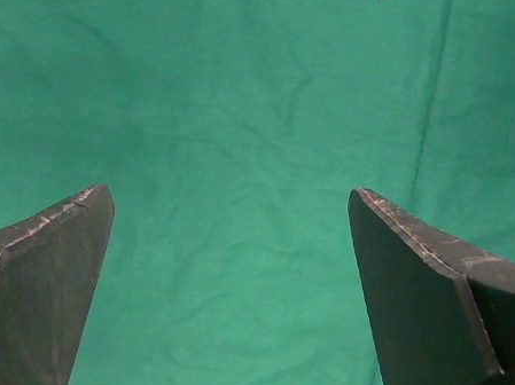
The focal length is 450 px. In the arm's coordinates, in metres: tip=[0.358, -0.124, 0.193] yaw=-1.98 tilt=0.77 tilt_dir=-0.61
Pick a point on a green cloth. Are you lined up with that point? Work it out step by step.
Green cloth: at (228, 94)
Going straight down, the gripper lands at: (194, 140)
Gap right in the picture: about 0.024 m
Gap up in the picture: about 0.032 m
Picture right, in the arm's axes = (cos(yaw), sin(yaw)) = (cos(-1.98), sin(-1.98)) = (-0.398, -0.917)
Picture up, in the arm's axes = (-sin(yaw), cos(yaw)) = (0.917, -0.398)
Move = gap right * picture right + gap up * picture up = 0.024 * (-0.398, -0.917) + 0.032 * (0.917, -0.398) = (0.020, -0.035) m
New position = tip + move = (0.358, -0.124) + (0.020, -0.035) = (0.378, -0.159) m
Length of the move = sqrt(0.020^2 + (-0.035)^2) = 0.040 m
Lined up (within 0.02 m)? 0.040 >= 0.02, so no
